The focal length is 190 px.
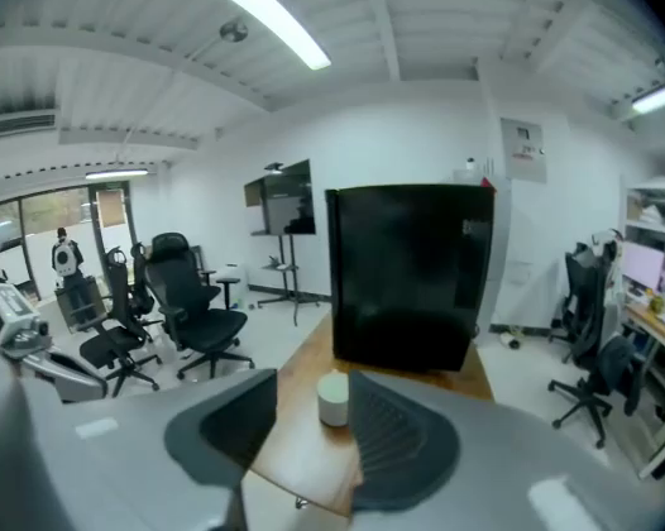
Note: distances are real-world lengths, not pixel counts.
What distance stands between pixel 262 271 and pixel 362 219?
106.41 inches

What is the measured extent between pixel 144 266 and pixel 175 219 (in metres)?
3.63

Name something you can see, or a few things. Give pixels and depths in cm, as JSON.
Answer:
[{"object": "mug", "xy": [334, 400], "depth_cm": 31.3}]

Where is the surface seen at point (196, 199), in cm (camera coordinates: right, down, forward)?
(-259.9, -135.4, 309.1)

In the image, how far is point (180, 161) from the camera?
3084mm

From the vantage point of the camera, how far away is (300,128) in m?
2.12

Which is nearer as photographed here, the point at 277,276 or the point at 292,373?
the point at 292,373

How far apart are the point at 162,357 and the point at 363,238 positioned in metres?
2.20

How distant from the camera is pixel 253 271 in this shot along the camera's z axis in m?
2.94

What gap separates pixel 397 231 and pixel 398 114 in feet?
6.78

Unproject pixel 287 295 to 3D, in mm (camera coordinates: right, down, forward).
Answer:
(-615, 406, 2538)

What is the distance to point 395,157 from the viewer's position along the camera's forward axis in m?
1.84

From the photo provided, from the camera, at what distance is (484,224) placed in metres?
0.35

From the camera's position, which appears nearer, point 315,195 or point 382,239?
point 382,239

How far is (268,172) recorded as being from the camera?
237.6 cm

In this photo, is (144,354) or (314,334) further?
(144,354)

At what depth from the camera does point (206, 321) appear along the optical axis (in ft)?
4.16

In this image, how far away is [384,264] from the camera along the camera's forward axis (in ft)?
1.45
